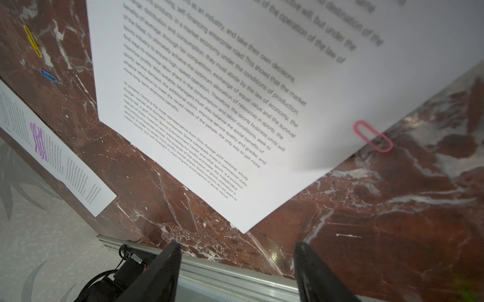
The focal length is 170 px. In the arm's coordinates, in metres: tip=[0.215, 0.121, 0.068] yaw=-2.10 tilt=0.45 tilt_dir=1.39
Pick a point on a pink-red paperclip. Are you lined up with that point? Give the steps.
Pink-red paperclip: at (362, 123)
Where the gripper would land: (268, 176)
Offset right in the picture ≈ 0.047 m
Offset up in the picture ≈ 0.054 m
Picture right, in the arm's axes = (cos(yaw), sin(yaw)) = (cos(-2.10), sin(-2.10)) = (-0.505, -0.863)
Picture up, in the arm's axes = (-sin(yaw), cos(yaw)) = (0.863, -0.505)
Move = offset right * picture right + offset up * picture up = 0.047 * (-0.505, -0.863) + 0.054 * (0.863, -0.505) = (0.023, -0.068) m
Goal = tip + move = (0.215, 0.121) + (0.023, -0.068) = (0.238, 0.053) m
Distance to move = sqrt(0.023^2 + (-0.068)^2) = 0.072 m
Lined up (within 0.02 m)? 0.072 >= 0.02, so no
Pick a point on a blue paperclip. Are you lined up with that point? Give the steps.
Blue paperclip: at (44, 72)
Where the gripper would land: (268, 176)
Offset right in the picture ≈ -0.286 m
Offset up in the picture ≈ 0.051 m
Picture right, in the arm's axes = (cos(yaw), sin(yaw)) = (cos(-2.10), sin(-2.10)) = (-0.505, -0.863)
Picture up, in the arm's axes = (-sin(yaw), cos(yaw)) = (0.863, -0.505)
Move = offset right * picture right + offset up * picture up = -0.286 * (-0.505, -0.863) + 0.051 * (0.863, -0.505) = (0.188, 0.221) m
Goal = tip + move = (0.215, 0.121) + (0.188, 0.221) = (0.403, 0.342) m
Distance to move = sqrt(0.188^2 + 0.221^2) = 0.290 m
Lined up (within 0.02 m)? 0.290 >= 0.02, so no
